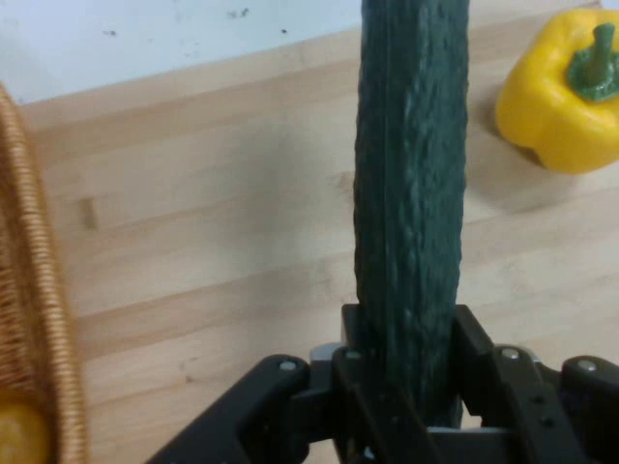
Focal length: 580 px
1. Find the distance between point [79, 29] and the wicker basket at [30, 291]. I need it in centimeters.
17.8 cm
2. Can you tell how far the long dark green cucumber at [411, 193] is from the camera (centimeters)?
15.0 cm
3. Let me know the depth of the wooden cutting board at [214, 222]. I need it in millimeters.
338 mm
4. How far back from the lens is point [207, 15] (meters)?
0.373 m
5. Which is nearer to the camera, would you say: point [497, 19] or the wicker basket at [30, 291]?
The wicker basket at [30, 291]
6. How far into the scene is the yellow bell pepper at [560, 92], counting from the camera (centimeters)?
28.0 cm
